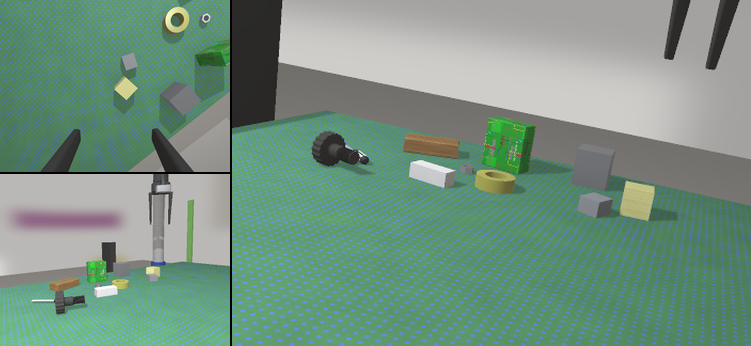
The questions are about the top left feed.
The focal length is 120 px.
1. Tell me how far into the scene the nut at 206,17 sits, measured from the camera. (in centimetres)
roughly 29.9 centimeters
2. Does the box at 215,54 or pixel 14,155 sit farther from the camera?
pixel 14,155
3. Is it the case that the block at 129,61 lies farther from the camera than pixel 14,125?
no
